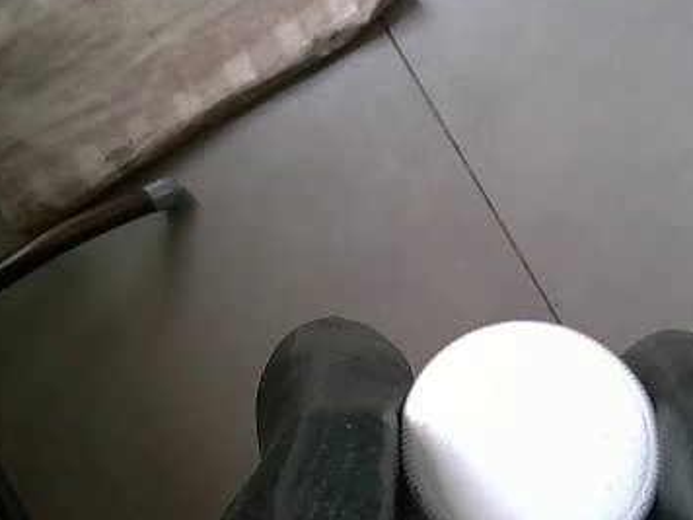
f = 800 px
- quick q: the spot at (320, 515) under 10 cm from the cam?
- Yes.
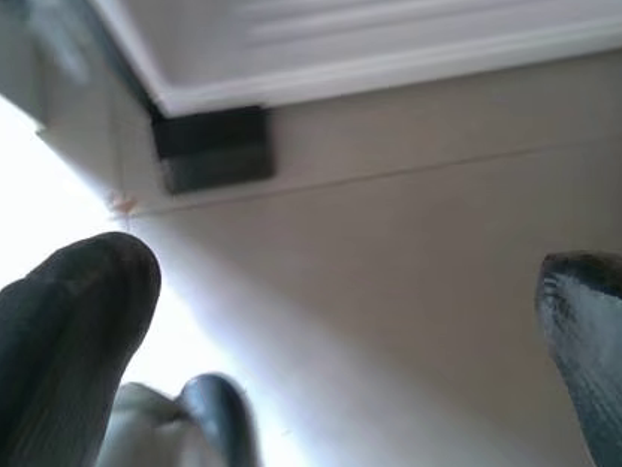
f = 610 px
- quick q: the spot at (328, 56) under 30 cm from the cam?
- No.
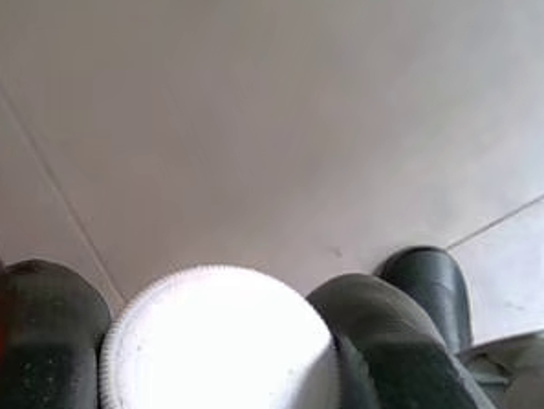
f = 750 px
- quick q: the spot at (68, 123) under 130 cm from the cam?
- Yes.
